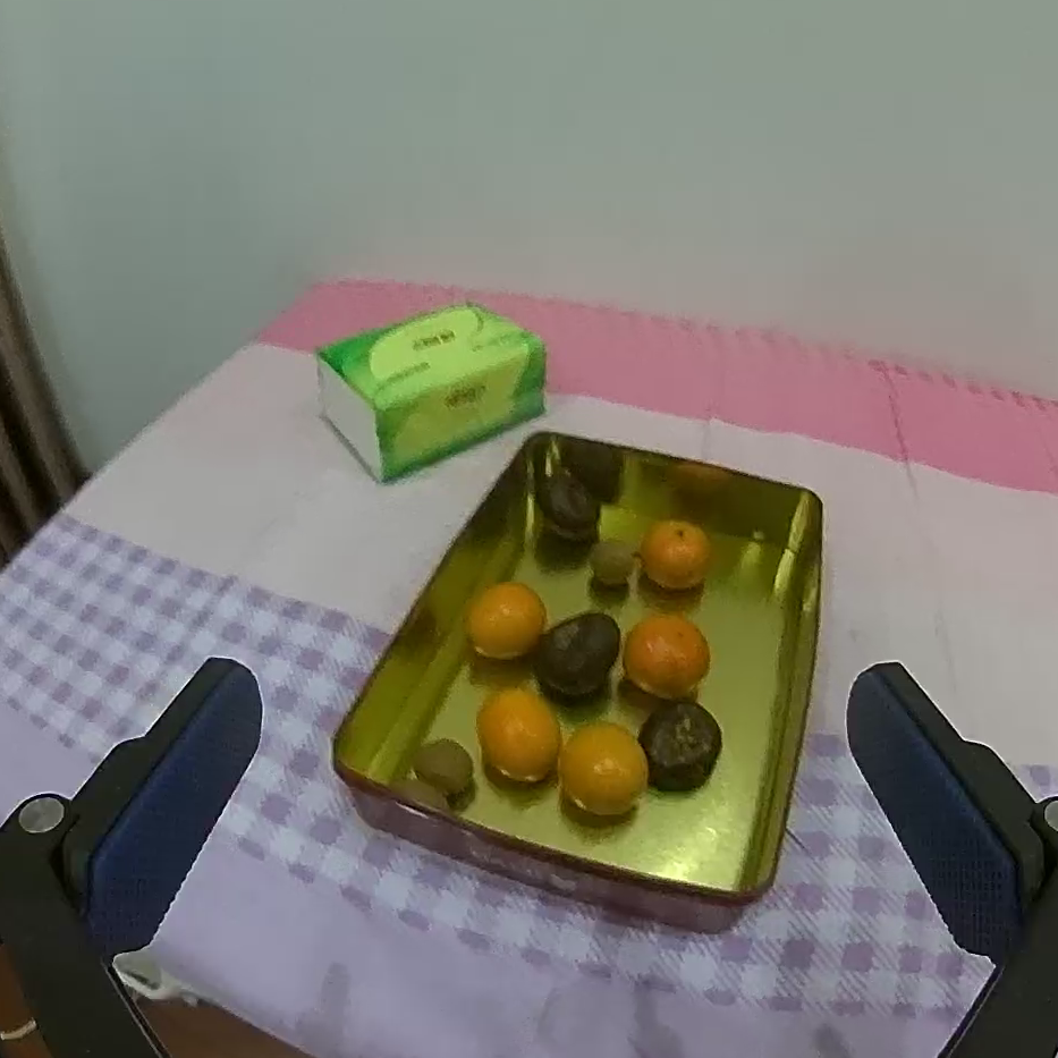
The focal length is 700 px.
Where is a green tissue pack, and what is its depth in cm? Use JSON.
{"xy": [413, 391], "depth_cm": 42.5}
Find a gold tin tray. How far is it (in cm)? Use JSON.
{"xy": [691, 856], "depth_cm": 25.7}
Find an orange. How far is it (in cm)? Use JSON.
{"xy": [602, 760], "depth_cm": 26.3}
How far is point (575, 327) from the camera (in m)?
0.620
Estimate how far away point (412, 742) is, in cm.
29.9
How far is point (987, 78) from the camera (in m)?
0.414
